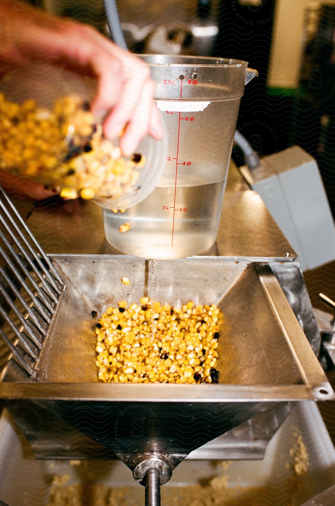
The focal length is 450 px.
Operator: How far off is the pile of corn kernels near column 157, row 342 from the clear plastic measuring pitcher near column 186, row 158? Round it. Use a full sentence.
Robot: A straight line from the clear plastic measuring pitcher near column 186, row 158 to the pile of corn kernels near column 157, row 342 would be 27 cm long.
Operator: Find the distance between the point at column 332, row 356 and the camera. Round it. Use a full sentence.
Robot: From the lens, the point at column 332, row 356 is about 65 cm away.
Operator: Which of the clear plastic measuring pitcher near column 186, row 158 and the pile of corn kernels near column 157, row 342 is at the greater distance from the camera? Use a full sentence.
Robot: Of the clear plastic measuring pitcher near column 186, row 158 and the pile of corn kernels near column 157, row 342, the one with the larger depth is the pile of corn kernels.
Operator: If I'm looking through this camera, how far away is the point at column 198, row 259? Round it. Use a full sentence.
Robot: The estimated depth of the point at column 198, row 259 from the camera is 65 cm.
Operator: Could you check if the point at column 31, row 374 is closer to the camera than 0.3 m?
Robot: nope
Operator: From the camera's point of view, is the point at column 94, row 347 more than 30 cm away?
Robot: yep
